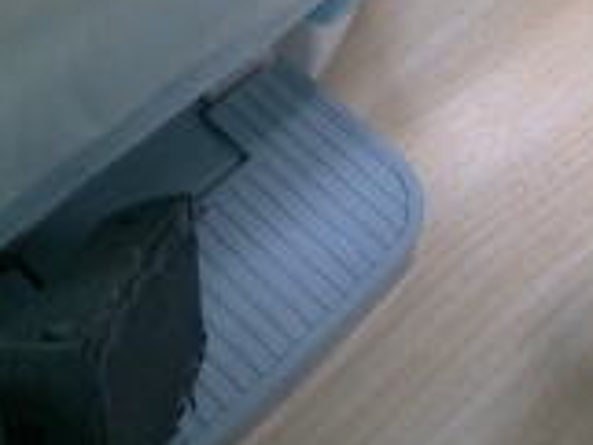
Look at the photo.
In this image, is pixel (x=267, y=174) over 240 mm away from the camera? No.
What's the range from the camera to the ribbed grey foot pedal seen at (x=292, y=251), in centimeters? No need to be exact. About 12 cm.
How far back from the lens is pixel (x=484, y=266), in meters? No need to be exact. About 0.12 m.
